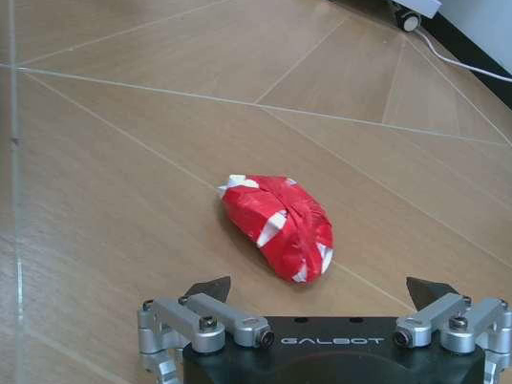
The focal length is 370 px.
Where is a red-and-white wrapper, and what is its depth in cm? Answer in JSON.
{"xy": [272, 209], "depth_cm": 23.6}
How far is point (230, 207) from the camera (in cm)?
24.2
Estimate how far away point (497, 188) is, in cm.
55.0
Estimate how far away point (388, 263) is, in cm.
31.5
